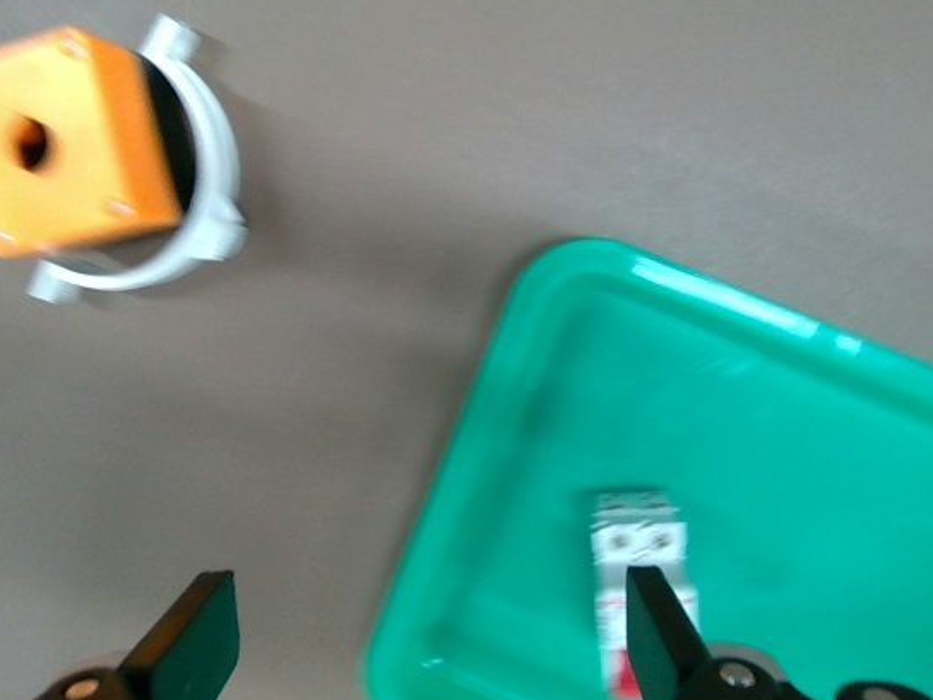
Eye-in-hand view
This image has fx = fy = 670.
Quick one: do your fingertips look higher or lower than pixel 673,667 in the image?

higher

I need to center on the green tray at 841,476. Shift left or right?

right

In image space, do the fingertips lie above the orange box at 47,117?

no

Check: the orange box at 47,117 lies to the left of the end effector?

yes

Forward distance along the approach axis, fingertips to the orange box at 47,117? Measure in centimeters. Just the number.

11.8

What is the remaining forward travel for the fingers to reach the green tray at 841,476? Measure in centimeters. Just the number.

13.5

